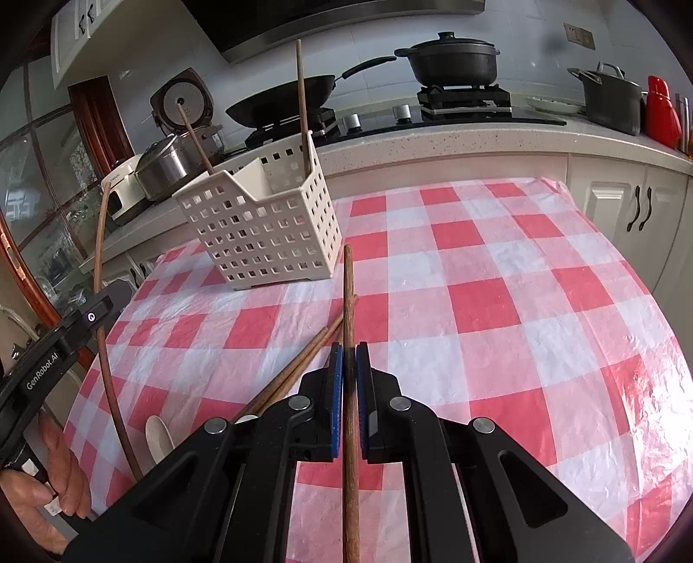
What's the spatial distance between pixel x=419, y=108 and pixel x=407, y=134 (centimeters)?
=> 40.5 cm
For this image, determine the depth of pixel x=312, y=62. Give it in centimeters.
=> 69.2 cm
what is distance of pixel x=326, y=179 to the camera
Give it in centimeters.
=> 42.8 cm
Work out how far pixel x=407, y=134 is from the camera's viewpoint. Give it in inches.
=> 14.2 in
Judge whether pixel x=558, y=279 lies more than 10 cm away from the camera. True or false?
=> true
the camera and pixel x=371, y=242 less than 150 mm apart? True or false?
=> false
